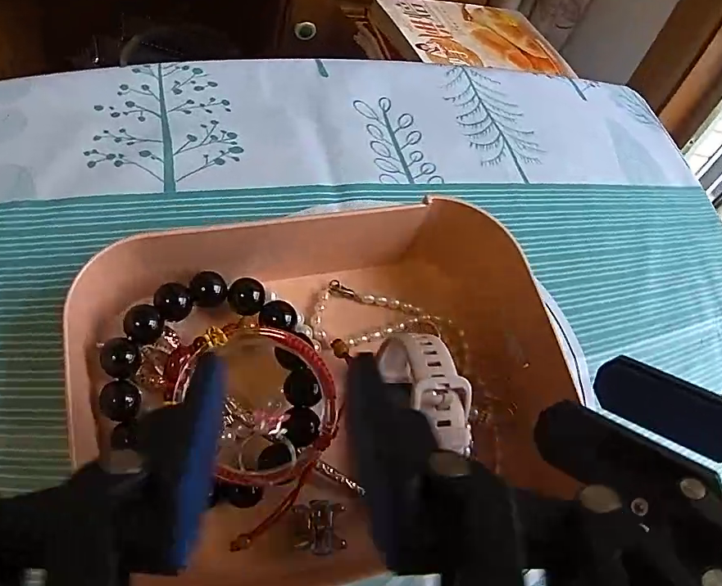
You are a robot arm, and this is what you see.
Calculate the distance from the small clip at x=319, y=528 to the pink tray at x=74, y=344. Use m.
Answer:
0.107 m
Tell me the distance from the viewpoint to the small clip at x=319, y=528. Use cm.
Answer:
16.7 cm
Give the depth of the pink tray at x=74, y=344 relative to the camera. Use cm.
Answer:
15.0 cm
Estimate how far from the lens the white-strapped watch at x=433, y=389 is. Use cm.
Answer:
15.6 cm
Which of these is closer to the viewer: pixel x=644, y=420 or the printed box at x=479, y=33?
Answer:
pixel x=644, y=420
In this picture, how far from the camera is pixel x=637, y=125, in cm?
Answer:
38.0 cm
